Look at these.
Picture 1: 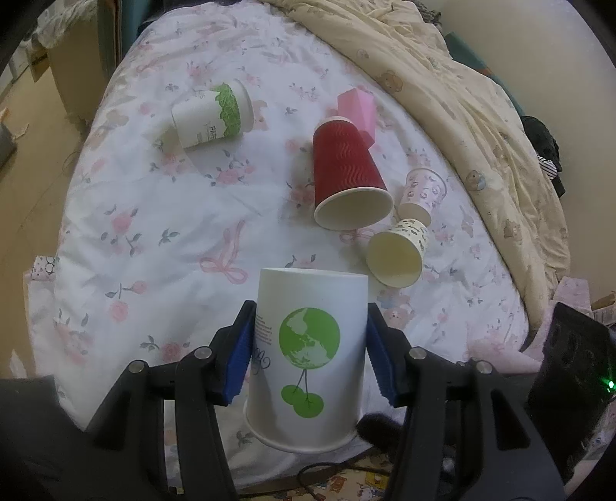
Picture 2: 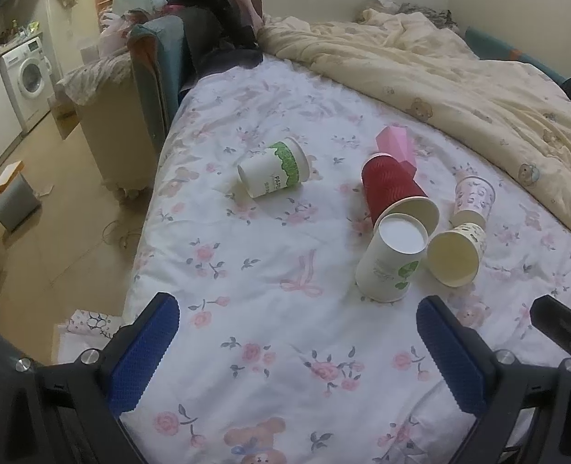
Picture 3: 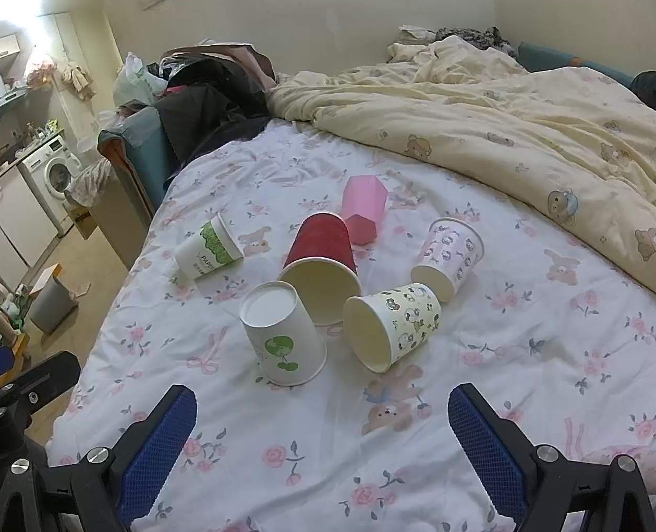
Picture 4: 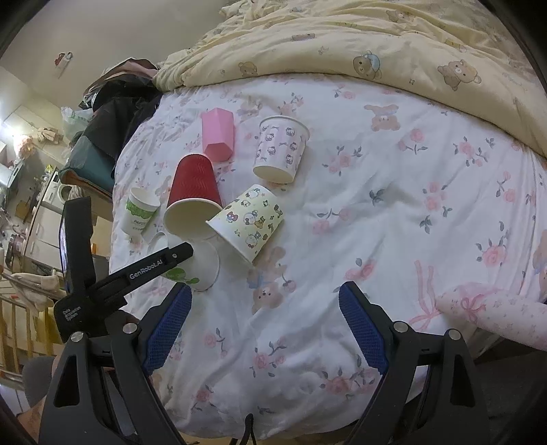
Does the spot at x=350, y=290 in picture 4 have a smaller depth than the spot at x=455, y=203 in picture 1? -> yes
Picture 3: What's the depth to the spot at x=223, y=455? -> 23.2 cm
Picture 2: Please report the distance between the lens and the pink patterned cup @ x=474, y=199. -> 33.8 cm
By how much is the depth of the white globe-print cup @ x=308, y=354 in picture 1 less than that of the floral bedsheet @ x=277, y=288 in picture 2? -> 21.5 cm
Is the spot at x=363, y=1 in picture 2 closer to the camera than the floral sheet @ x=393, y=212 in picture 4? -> no
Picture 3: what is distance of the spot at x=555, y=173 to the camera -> 37.4 cm
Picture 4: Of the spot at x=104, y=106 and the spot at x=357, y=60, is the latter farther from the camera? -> no
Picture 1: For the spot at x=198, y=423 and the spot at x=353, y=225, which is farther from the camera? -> the spot at x=353, y=225
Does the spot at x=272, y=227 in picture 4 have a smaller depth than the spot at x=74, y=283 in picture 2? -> yes
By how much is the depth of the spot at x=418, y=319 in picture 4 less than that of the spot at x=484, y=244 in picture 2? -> 15.9 cm
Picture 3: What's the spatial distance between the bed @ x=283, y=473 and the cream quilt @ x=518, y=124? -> 70.0 cm
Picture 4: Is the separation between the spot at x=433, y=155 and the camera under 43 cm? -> yes
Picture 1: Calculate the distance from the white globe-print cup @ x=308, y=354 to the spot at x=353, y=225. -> 21.4 cm
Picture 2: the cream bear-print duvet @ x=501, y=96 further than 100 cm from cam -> no
